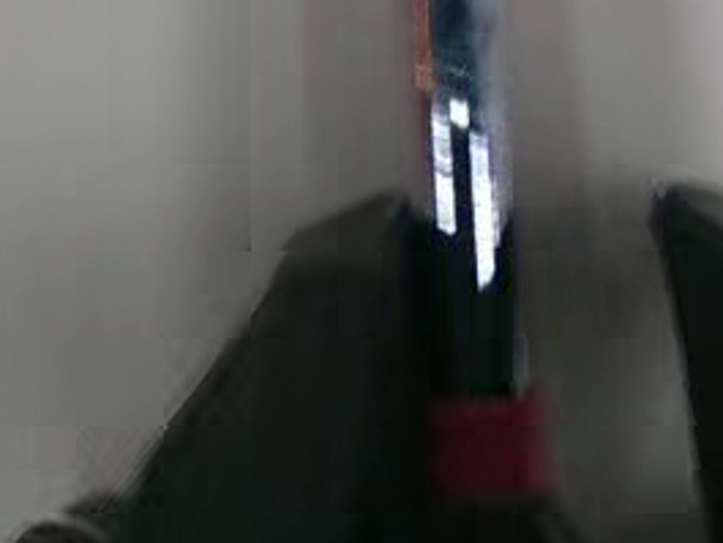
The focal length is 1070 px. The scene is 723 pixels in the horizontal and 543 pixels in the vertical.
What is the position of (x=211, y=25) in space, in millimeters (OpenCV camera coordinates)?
(-14, -23, 100)

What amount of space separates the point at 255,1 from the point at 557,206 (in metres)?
0.034

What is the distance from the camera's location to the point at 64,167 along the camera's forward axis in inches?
3.98

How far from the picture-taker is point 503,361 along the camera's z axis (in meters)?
0.094

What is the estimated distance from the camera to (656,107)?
3.85 inches

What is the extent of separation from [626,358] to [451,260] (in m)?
0.019

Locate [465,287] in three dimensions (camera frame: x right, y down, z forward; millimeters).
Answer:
(9, 1, 92)

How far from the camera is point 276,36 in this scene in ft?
0.327

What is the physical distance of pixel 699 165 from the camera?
0.098 metres

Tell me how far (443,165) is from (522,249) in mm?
13

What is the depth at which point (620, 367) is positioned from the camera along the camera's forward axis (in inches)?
3.86

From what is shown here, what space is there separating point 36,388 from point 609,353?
0.052 m

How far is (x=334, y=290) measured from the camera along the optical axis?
7.9 cm

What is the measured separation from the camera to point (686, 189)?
0.308ft

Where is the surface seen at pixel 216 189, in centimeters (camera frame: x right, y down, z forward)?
(-1.3, -0.8, 10.0)

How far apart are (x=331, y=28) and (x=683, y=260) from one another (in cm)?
3.9

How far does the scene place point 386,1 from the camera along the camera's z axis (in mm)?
99
